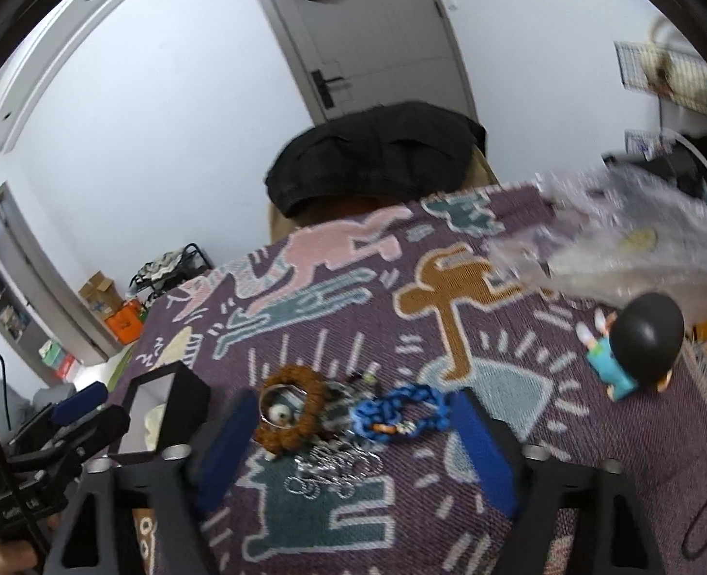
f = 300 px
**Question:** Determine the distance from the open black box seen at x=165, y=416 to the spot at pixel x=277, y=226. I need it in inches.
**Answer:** Approximately 20 in.

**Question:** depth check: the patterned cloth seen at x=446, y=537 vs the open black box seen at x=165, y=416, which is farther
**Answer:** The open black box.

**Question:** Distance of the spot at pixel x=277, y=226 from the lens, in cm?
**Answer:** Approximately 66 cm.

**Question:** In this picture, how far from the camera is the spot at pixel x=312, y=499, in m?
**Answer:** Approximately 0.19 m.

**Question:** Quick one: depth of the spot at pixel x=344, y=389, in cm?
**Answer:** Approximately 26 cm.

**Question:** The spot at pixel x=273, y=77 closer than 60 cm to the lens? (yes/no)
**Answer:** No.

